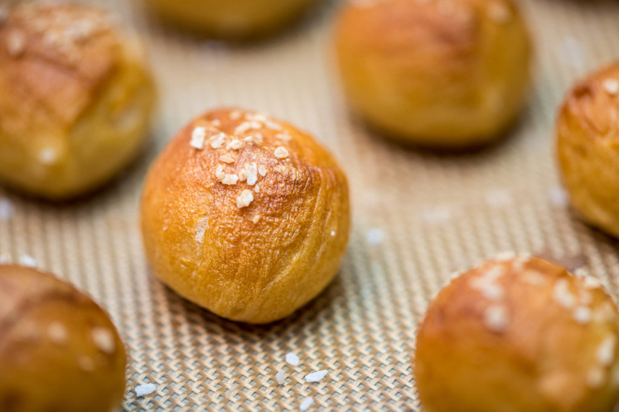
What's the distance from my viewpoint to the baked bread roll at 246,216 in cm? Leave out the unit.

18.8

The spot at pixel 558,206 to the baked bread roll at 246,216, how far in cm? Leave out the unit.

7.3

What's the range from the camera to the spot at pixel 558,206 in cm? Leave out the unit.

22.0

